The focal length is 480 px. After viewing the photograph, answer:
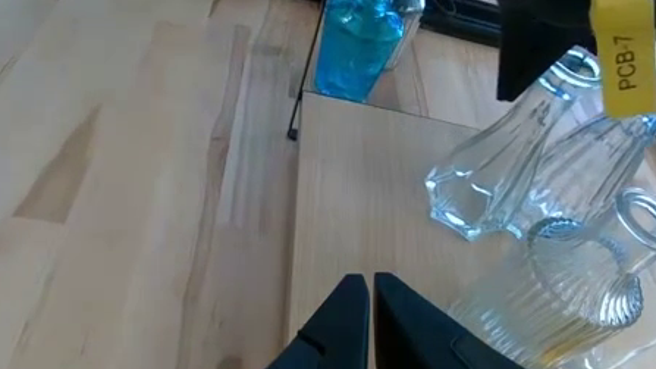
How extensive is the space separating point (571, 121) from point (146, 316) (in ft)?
0.933

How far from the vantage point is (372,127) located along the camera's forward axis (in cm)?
37.9

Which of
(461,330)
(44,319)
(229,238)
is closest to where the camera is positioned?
(461,330)

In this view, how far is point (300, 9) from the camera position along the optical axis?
0.551 meters

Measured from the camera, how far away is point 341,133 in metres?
0.364

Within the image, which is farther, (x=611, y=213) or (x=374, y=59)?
(x=374, y=59)

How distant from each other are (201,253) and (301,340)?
0.858 feet

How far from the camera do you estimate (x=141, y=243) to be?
312 millimetres

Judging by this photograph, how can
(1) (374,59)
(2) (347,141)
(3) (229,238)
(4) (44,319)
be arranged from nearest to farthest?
(4) (44,319) < (3) (229,238) < (2) (347,141) < (1) (374,59)

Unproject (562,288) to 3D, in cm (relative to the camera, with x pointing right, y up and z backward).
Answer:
(10.3, -4.6, -20.9)

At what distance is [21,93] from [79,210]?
12.2 cm

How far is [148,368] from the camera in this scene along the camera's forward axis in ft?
0.863

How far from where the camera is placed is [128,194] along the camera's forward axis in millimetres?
333

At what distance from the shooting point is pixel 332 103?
15.08 inches

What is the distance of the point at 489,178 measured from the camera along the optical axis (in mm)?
329

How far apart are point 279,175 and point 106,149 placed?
13.0 centimetres

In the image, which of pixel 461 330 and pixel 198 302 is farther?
pixel 198 302

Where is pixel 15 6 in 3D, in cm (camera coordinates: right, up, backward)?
(-27.6, 15.6, -42.7)

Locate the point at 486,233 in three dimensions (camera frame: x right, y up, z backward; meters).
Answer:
(0.112, -0.034, -0.338)

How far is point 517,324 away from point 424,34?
1.438 feet

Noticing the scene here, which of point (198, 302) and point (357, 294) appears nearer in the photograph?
point (357, 294)

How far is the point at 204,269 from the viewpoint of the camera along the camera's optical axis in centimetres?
31.2

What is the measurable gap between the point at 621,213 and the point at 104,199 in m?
0.302
